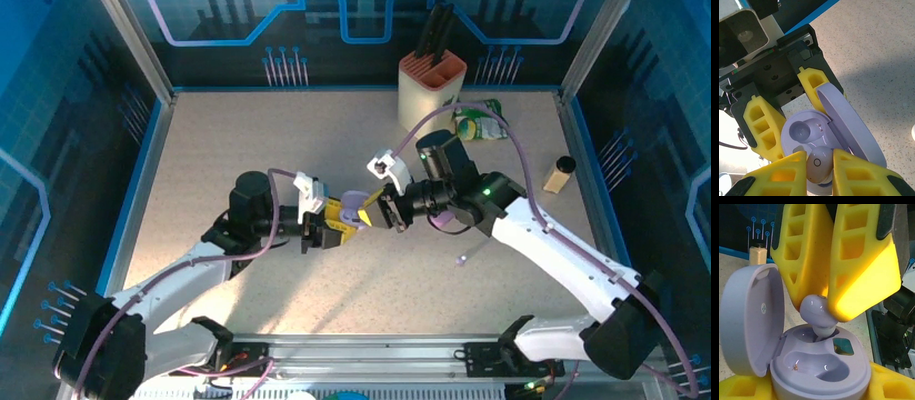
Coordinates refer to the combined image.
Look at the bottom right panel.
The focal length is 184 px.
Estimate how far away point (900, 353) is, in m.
0.426
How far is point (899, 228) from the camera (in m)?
0.071
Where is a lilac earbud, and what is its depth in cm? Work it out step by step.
Location: (817, 313)
Endpoints: (807, 295), (828, 336)
Span in the image = √((828 - 807)² + (336 - 295)²) = 46 px
Real span ≈ 2.1 cm
Depth = focal length × real span / span in the image = 184 × 2.1 / 46 = 8.4 cm
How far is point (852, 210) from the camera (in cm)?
7.6
